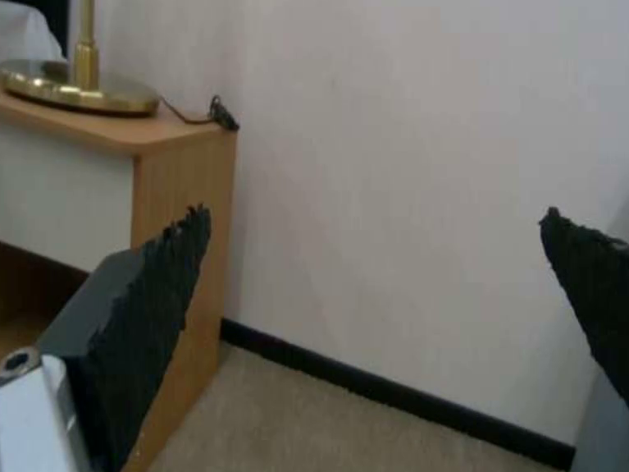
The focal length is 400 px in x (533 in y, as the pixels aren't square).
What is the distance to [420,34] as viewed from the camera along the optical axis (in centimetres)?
78.7

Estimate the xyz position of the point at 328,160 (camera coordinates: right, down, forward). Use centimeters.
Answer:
(3.2, -12.7, 88.4)

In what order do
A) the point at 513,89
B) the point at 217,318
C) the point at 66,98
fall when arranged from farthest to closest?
the point at 217,318, the point at 513,89, the point at 66,98

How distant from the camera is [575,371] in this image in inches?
32.16

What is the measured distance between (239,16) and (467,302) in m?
0.692

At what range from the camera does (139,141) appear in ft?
1.842

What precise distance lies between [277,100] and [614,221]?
0.722 meters

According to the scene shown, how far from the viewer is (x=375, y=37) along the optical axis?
2.665ft

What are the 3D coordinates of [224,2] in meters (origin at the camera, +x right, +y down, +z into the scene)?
(-0.199, -0.389, 0.887)

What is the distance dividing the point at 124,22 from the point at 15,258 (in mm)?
454

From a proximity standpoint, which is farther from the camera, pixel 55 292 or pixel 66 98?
pixel 55 292

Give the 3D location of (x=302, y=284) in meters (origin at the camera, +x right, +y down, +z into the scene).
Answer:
(-0.027, 0.086, 0.955)

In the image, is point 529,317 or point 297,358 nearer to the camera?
point 529,317

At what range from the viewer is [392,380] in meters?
0.943

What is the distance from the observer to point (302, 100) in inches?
34.50

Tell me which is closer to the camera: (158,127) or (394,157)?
(158,127)

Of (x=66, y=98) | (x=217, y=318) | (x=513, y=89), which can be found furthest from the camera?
(x=217, y=318)

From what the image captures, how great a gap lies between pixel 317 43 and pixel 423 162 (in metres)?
0.297

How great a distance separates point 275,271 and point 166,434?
0.346 meters

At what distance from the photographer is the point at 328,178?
0.891 metres

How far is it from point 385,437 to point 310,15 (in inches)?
27.92

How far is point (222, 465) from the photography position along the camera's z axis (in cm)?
75.4

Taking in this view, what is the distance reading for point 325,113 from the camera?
867mm
